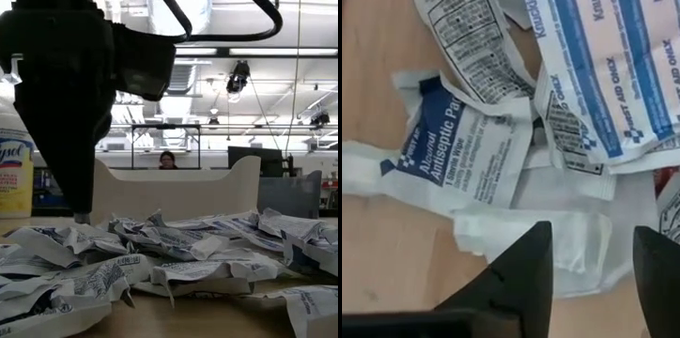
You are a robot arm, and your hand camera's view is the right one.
<question>Tell me the distance from the camera to the white packet @ column 579, row 223. Answer in metres. Format: JSON</question>
<answer>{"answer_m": 0.125}</answer>
<question>is the spot at pixel column 678, row 91 further away than 0.053 meters from cam
Format: JSON</question>
<answer>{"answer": true}</answer>
<question>Is the spot at pixel column 411, row 74 farther from the camera than the spot at pixel column 644, row 266, or is it the other way around? Format: JSON</question>
<answer>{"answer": "spot at pixel column 411, row 74"}</answer>
<question>how far away is the spot at pixel column 374, row 154 from the camera in this shot
Answer in metres. Format: JSON</question>
<answer>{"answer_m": 0.136}</answer>
<question>How far is the white packet @ column 579, row 223 away from the spot at pixel column 374, row 154? Answer in metres. Format: JSON</question>
<answer>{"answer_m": 0.076}</answer>
